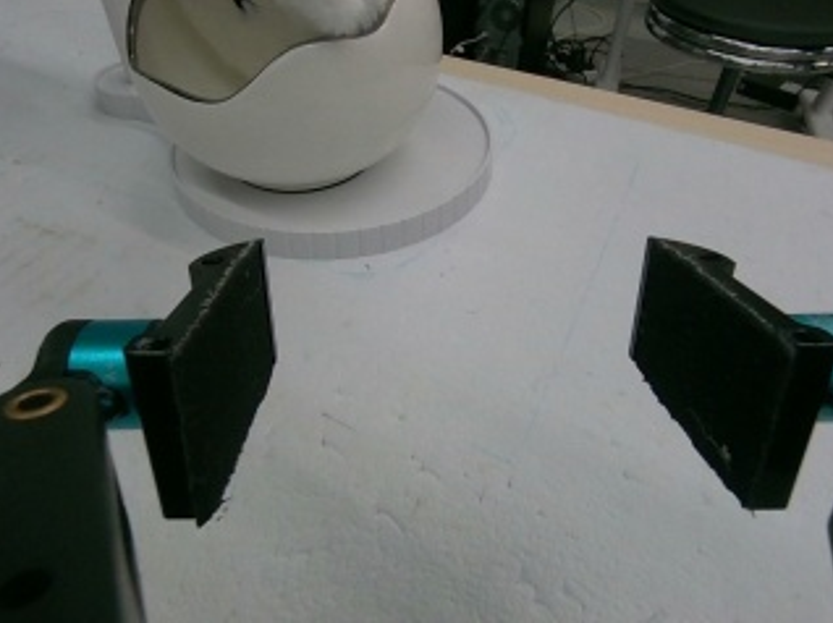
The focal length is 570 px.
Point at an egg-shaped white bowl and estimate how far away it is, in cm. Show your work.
Pixel: (292, 119)
Opposite edges: (140, 92), (433, 92)
Size in the image = 433 − 140 = 293 px
Real size ≈ 11.9 cm
Distance = focal length × real size / size in the image = 570 × 11.9 / 293 = 23.2 cm
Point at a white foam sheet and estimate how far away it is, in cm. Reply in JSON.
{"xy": [475, 485], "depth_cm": 17.8}
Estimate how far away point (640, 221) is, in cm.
27.3
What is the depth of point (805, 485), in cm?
18.0
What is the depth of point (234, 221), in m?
0.252
